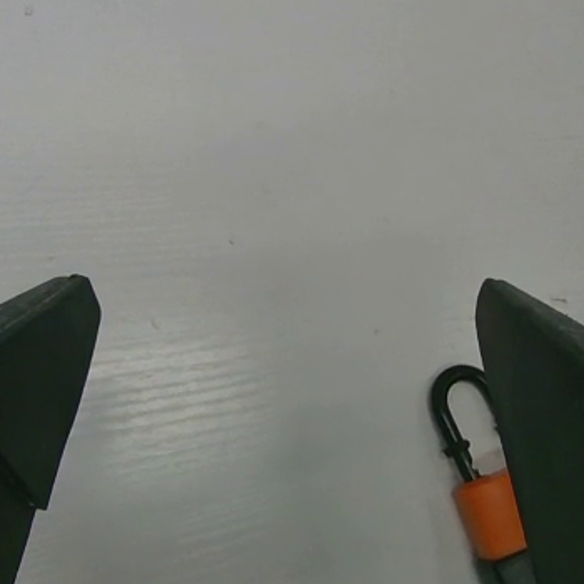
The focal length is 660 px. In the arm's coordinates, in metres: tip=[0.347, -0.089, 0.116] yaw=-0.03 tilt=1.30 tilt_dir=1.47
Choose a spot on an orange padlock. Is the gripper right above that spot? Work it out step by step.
Orange padlock: at (488, 509)
Spot straight below the gripper: (220, 370)
Offset right in the picture ~ 0.099 m
Offset up in the picture ~ -0.048 m
Picture right, in the arm's axes = (cos(yaw), sin(yaw)) = (cos(-0.03), sin(-0.03)) = (1.000, -0.030)
Picture up, in the arm's axes = (-sin(yaw), cos(yaw)) = (0.030, 1.000)
Move = offset right * picture right + offset up * picture up = 0.099 * (1.000, -0.030) + (-0.048) * (0.030, 1.000) = (0.098, -0.051) m
Target = tip + move = (0.347, -0.089) + (0.098, -0.051) = (0.445, -0.140) m
Distance to move = sqrt(0.098**2 + (-0.051)**2) = 0.110 m
Lined up (within 0.02 m)? 0.110 >= 0.02, so no
